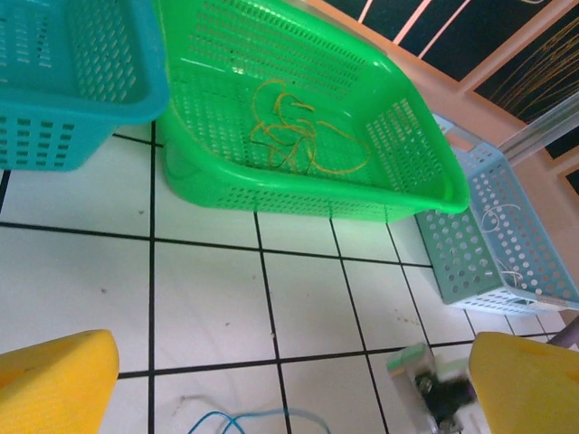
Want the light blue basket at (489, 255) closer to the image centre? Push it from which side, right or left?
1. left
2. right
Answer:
2
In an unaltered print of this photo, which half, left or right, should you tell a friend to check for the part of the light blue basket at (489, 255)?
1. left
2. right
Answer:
2
